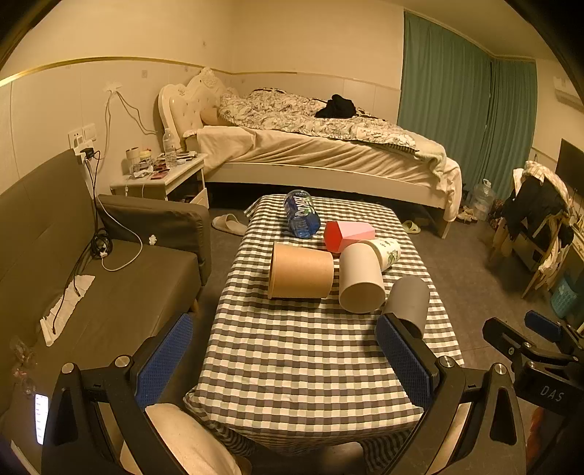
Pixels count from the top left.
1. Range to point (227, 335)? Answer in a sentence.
It's roughly 29cm from the lens.
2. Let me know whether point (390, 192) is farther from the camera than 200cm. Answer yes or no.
no
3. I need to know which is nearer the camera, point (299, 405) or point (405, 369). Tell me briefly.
point (405, 369)
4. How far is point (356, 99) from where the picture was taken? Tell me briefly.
217cm.
